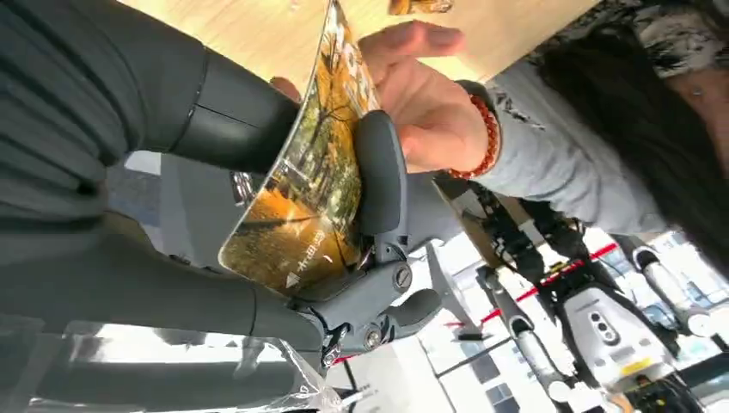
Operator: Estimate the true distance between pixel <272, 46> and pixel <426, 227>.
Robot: about 2544 millimeters
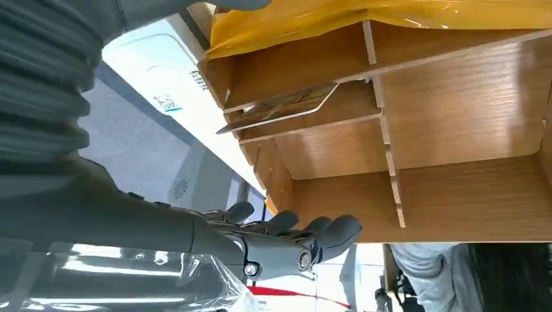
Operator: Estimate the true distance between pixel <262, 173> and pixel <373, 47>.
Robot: about 125 millimeters
